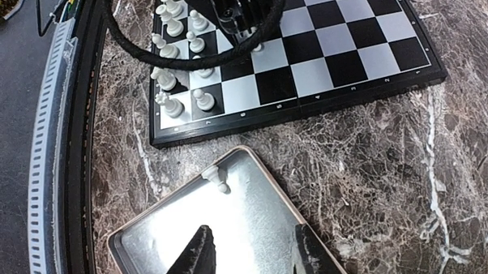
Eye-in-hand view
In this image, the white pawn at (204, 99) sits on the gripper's left.
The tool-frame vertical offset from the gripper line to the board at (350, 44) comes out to 1.0 in up.
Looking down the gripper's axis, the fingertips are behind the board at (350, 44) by 6.9 in.
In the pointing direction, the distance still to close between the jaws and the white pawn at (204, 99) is 6.0 in.
